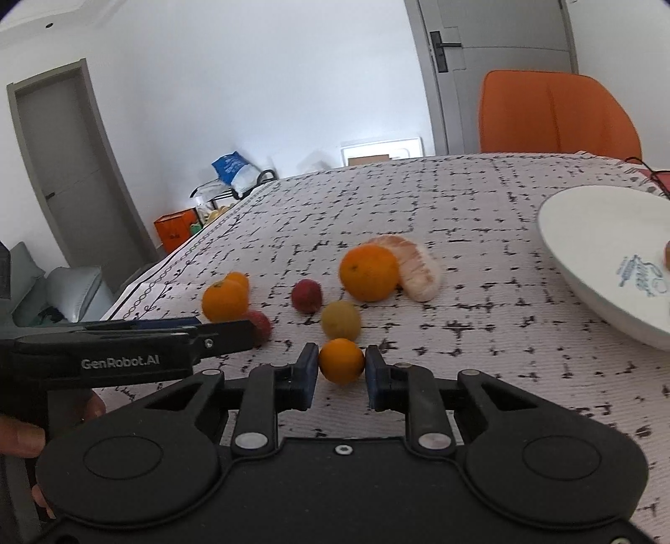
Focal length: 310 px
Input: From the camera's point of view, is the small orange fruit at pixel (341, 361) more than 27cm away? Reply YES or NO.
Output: NO
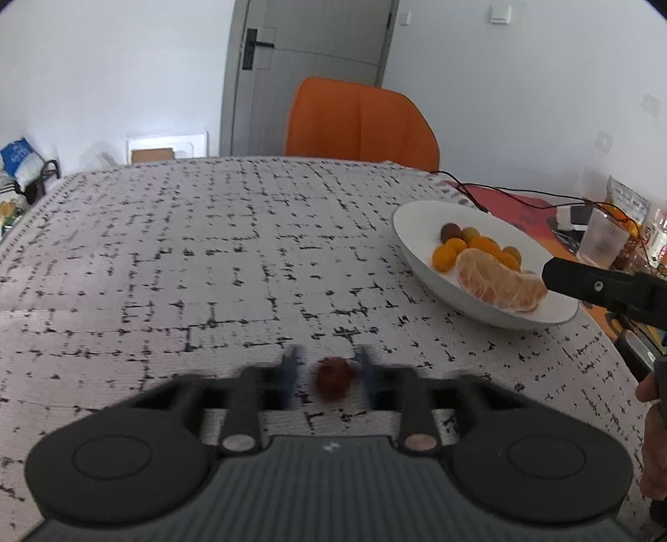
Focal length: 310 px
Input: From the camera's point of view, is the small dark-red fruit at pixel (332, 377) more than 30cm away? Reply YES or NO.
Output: NO
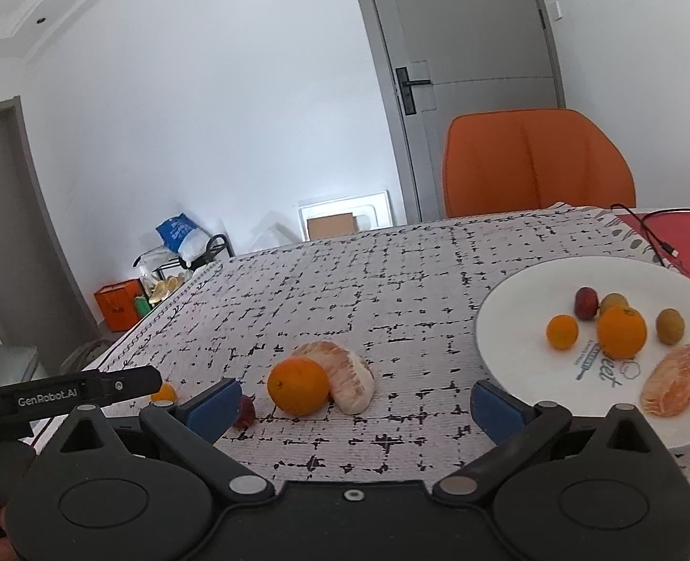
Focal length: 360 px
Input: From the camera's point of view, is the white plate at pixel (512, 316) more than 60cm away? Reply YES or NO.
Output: NO
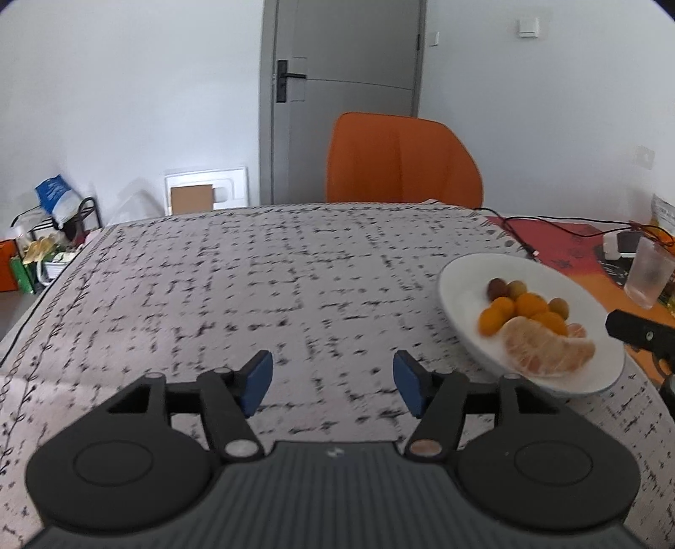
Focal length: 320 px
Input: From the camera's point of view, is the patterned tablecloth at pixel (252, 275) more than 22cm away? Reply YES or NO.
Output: YES
